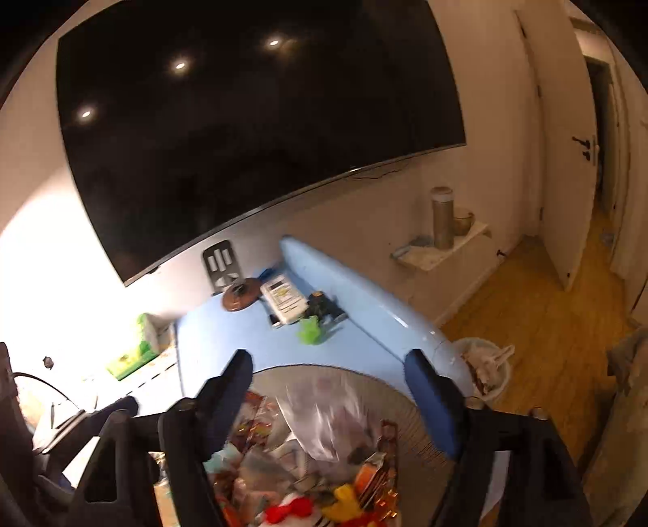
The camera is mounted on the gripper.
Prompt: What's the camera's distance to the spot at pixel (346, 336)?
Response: about 0.349m

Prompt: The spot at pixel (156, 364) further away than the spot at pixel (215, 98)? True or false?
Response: true

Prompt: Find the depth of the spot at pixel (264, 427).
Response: about 0.211m

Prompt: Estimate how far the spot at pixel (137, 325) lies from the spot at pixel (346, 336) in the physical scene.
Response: about 0.412m

